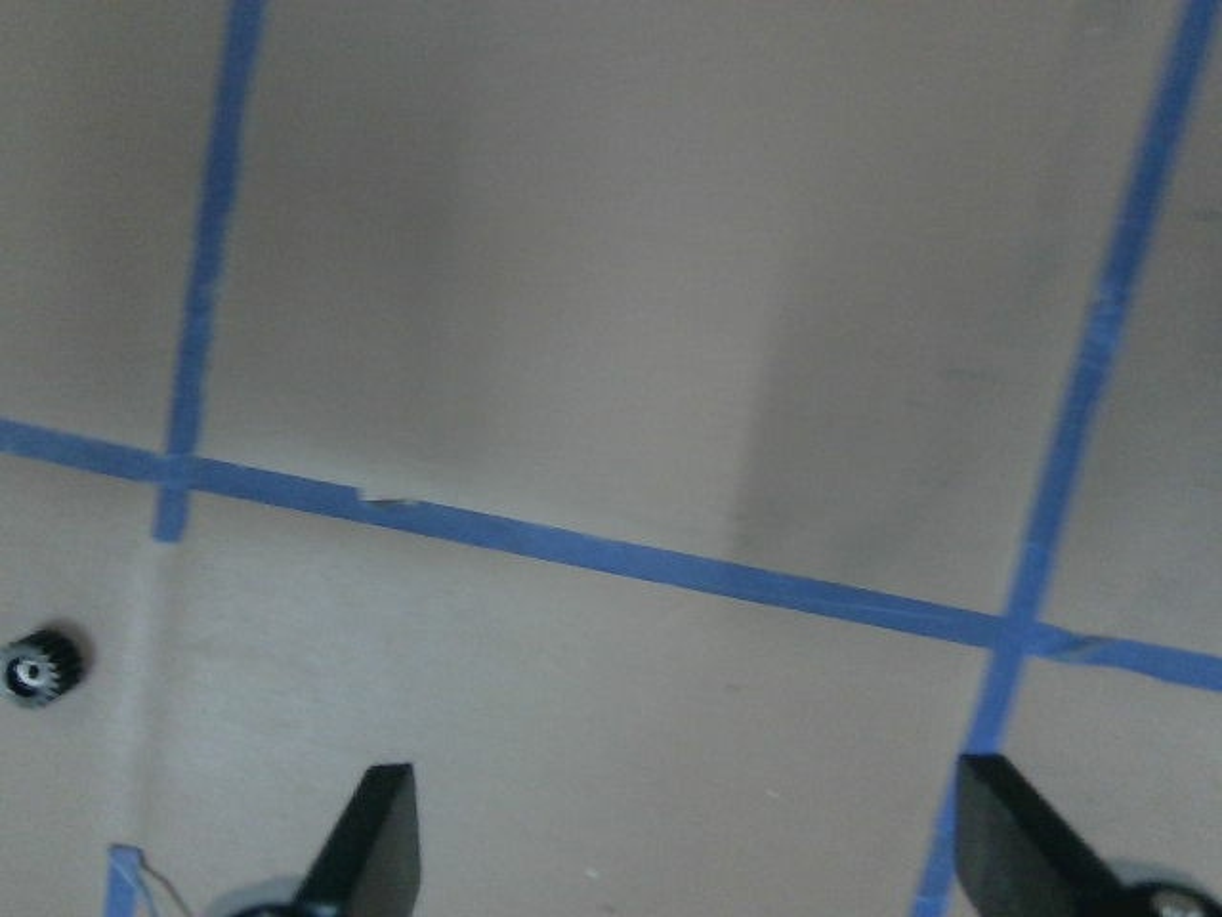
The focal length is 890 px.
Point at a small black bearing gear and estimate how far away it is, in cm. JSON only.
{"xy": [41, 663], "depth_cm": 26.8}
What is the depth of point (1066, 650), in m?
0.250
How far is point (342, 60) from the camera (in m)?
0.238
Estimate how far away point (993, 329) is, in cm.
23.8
